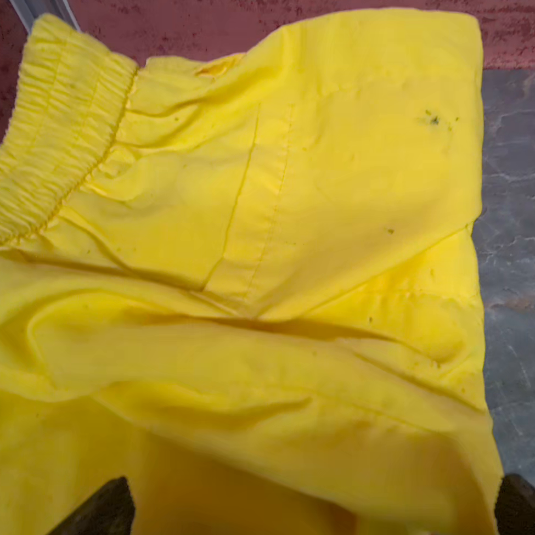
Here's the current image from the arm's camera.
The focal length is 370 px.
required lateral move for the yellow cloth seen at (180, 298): left
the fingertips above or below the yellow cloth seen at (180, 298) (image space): below
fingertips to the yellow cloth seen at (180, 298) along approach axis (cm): 7.5
